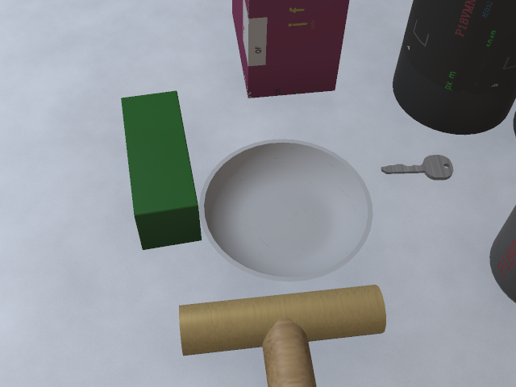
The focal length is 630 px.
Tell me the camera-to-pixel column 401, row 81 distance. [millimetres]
453 mm
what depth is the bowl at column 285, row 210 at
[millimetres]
404 mm
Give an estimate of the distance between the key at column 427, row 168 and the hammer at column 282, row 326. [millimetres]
163 mm
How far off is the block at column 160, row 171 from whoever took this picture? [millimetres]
377 mm
